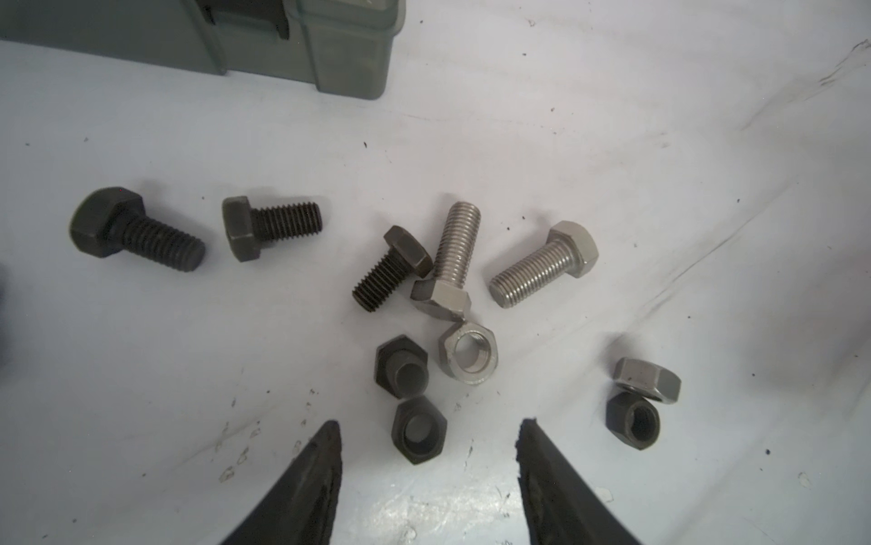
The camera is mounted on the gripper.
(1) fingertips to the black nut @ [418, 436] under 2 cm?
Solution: no
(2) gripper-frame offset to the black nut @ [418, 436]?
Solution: left 0.4 cm, then down 3.2 cm, then forward 2.5 cm
